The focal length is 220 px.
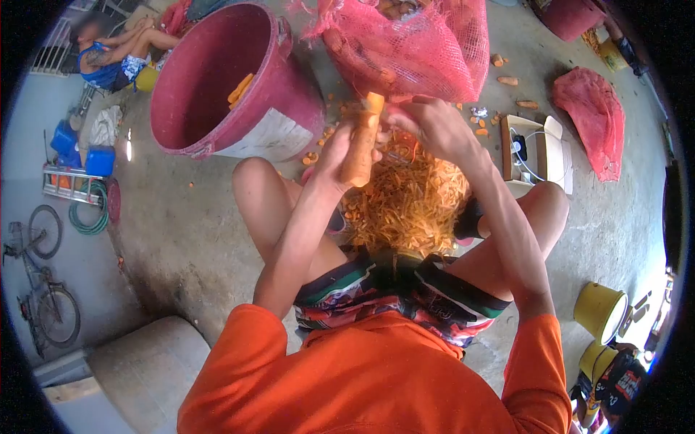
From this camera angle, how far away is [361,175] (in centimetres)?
29.8

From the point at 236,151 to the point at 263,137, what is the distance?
0.274ft

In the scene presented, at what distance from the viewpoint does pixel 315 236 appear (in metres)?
0.356

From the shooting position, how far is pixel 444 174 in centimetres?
64.6

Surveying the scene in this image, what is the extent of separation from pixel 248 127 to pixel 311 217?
27.5 cm

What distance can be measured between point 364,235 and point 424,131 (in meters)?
0.579

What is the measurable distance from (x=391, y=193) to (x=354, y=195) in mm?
144

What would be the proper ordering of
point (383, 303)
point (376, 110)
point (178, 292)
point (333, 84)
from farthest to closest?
point (178, 292)
point (333, 84)
point (383, 303)
point (376, 110)

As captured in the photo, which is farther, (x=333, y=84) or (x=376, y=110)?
(x=333, y=84)

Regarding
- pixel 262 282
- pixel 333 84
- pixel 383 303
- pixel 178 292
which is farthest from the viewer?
pixel 178 292

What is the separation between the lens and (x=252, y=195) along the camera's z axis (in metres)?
0.378

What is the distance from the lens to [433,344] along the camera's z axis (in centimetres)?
34.2

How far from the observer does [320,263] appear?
41.9 centimetres

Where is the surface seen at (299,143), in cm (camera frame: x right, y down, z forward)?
(-13.7, -25.4, 73.1)

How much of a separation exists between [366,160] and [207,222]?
1010 mm

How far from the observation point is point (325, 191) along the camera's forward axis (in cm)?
33.0

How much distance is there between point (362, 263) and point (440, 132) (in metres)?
0.319

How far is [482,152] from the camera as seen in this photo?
0.273 metres

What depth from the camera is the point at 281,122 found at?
0.530 metres

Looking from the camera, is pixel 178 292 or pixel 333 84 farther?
pixel 178 292

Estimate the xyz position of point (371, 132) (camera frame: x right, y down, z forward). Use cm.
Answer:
(4.6, -11.8, 29.5)

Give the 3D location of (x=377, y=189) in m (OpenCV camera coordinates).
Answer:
(0.136, -0.100, 0.788)
